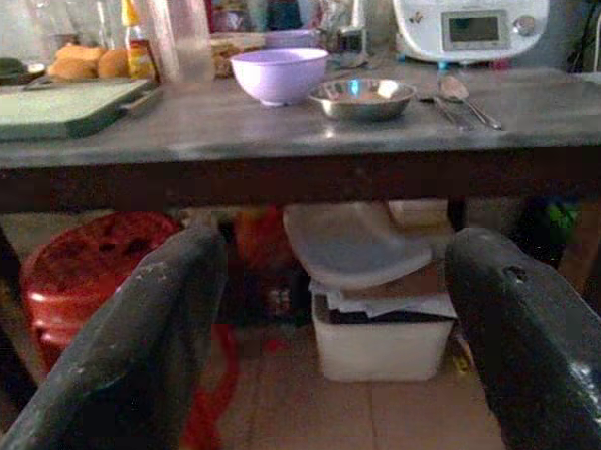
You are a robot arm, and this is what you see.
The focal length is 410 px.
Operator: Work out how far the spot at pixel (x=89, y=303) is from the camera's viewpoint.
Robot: 68.2 centimeters
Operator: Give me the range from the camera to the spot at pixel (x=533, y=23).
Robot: 75.0 centimeters
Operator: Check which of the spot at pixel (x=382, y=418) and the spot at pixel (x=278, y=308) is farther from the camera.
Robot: the spot at pixel (x=278, y=308)
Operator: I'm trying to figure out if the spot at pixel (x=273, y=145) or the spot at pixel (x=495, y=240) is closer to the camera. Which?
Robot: the spot at pixel (x=495, y=240)
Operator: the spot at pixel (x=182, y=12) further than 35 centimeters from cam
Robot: yes
